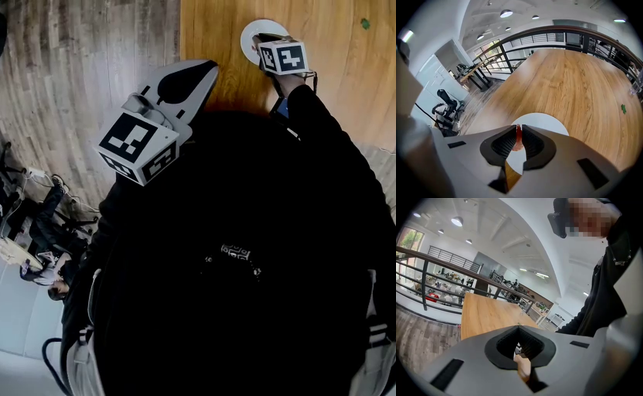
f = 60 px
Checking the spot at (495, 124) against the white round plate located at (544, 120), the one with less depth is the white round plate located at (544, 120).
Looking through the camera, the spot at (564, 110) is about 12.8 cm away.
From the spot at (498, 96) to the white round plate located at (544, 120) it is 19.2 cm.
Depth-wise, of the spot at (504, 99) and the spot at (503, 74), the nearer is the spot at (504, 99).
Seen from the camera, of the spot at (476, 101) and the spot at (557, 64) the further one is the spot at (476, 101).
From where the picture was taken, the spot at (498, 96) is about 23.4 cm away.
